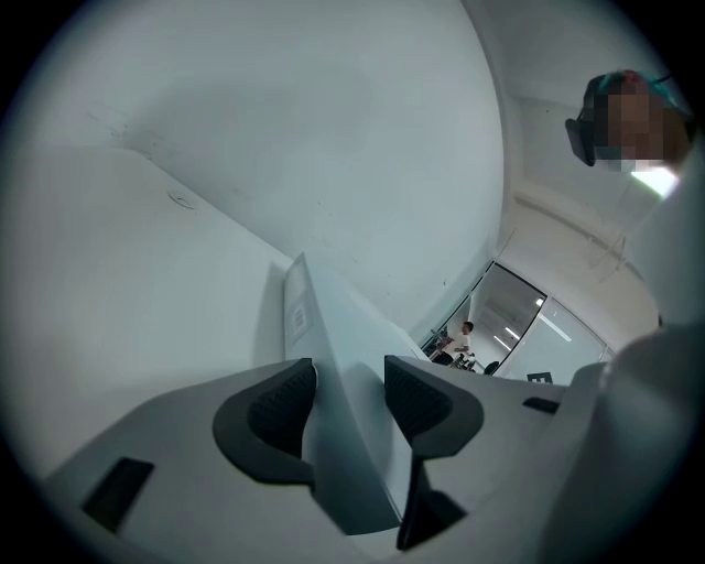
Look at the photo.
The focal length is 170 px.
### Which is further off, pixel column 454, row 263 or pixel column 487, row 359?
pixel column 487, row 359

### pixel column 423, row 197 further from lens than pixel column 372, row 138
yes

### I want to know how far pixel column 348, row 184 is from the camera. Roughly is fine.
48 centimeters

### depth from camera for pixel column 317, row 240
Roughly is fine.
55 centimeters

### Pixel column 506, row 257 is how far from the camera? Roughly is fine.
169 centimeters

